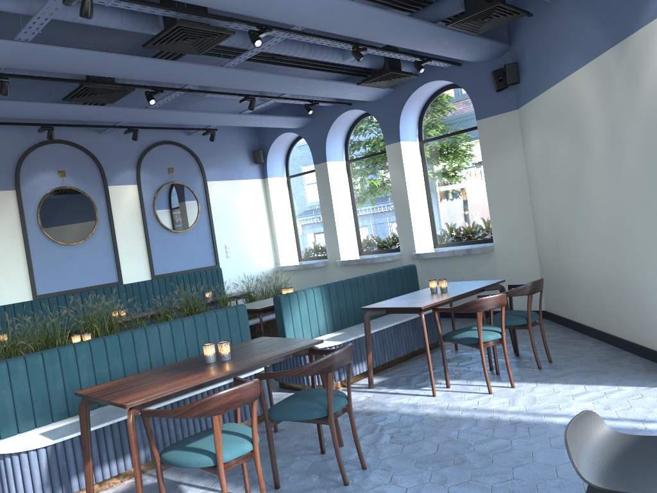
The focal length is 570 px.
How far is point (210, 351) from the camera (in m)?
3.691
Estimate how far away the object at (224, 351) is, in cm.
373.4
